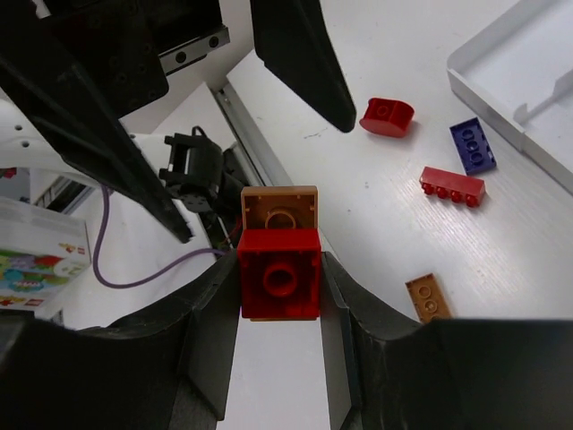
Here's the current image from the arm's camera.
Q1. Which object has the smaller footprint in reality, the red lego seen at 458,187 or the tan lego seen at 269,206?
a: the red lego
b: the tan lego
A1. b

Q2. The tan lego seen at 269,206 is fixed in place; which horizontal direction should the red lego seen at 458,187 be shifted to reach it?
a: left
b: right
A2. a

Q3. Seen from the camera, does the tan lego seen at 269,206 have to move closer or farther to get over to the red lego seen at 458,187?
a: closer
b: farther
A3. b

